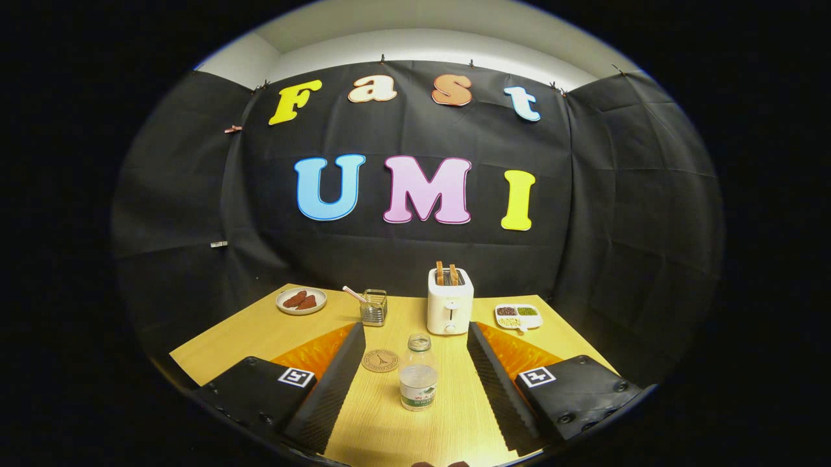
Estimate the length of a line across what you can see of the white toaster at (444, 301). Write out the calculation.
Real span ≈ 11.5 cm
Endpoints: (428, 301), (472, 301)
Span in pixels = 472 - 428 = 44 px
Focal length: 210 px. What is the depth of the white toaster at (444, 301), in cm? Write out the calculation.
Distance = focal length * real span / span in pixels = 210 * 11.5 / 44 = 54.9 cm
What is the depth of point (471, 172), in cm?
81.3
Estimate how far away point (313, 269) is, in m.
0.851
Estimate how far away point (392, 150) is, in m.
0.787
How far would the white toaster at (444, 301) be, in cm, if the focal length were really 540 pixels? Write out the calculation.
Distance = focal length * real span / span in pixels = 540 * 11.5 / 44 = 141.1 cm
